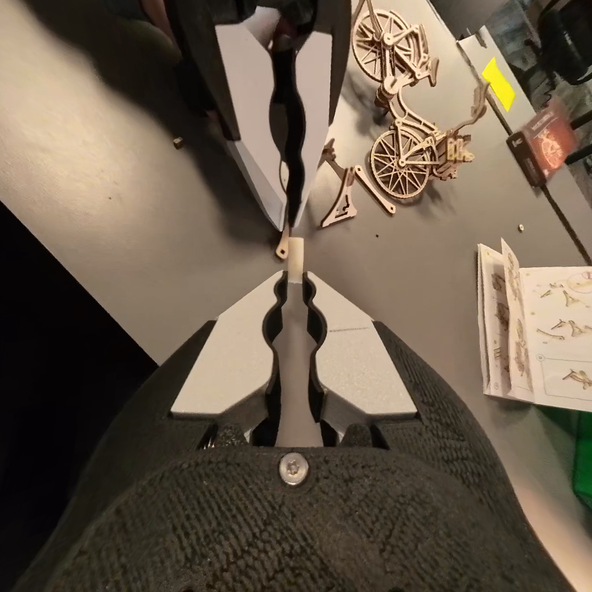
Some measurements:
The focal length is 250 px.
* **straight-line distance the point at (171, 46) to the point at (273, 158) (inches):** 5.0
* **straight-line distance the point at (320, 124) to the point at (395, 160) (inches):** 5.0
* **straight-line distance the point at (489, 285) to the point at (8, 589) (inches):** 16.9
* **deeper of the point at (489, 285) and the point at (273, 158):** point at (489, 285)
* **depth at the point at (171, 46) (inches):** 6.9
